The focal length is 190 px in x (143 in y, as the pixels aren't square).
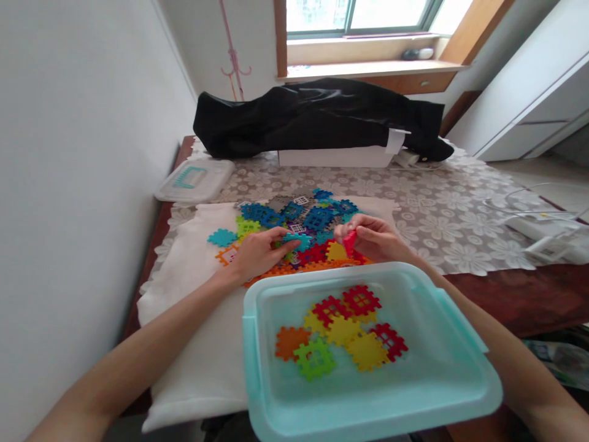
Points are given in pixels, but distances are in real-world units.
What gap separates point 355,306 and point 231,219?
340 mm

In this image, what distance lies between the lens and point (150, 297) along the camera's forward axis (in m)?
0.35

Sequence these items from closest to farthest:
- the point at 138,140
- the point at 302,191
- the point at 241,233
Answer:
the point at 241,233 → the point at 302,191 → the point at 138,140

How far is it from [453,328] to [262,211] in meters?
0.39

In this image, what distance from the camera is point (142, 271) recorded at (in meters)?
0.39

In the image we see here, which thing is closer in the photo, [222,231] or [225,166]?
[222,231]

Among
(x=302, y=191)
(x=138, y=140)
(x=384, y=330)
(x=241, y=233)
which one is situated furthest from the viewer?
(x=138, y=140)

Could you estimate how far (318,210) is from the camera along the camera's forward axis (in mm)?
463

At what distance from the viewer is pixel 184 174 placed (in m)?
0.58

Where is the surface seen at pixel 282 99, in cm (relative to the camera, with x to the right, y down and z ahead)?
(-3.1, -40.8, 48.1)

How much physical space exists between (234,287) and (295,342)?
0.463 feet

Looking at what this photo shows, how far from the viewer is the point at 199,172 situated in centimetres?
58.6

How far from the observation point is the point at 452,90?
180.0 cm

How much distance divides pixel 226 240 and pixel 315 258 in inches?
7.66

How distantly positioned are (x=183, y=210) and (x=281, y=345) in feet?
1.41

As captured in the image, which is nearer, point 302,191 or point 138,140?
point 302,191

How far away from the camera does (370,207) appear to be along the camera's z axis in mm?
503

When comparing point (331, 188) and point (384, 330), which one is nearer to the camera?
point (384, 330)

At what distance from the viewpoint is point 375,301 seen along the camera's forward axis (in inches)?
13.58

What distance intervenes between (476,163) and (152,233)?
3.356 ft

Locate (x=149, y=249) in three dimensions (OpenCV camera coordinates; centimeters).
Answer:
(-32.5, 8.5, 42.1)

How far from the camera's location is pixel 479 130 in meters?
1.77

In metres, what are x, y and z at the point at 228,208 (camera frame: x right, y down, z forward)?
(-0.162, -0.040, 0.470)
